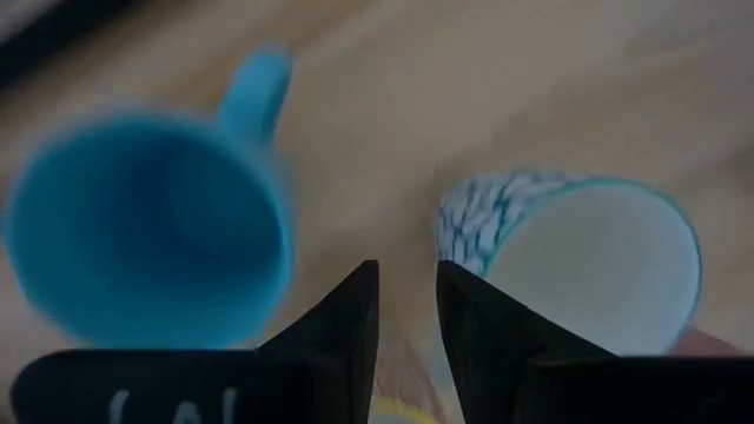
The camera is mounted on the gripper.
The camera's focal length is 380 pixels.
[INFO] the handle lateral side relative to the gripper: left
[INFO] remaining stroke from the jaw tips to the handle: 0.022 metres
[INFO] L/R of the blue mug @ x=150, y=239 w.r.t. gripper: left
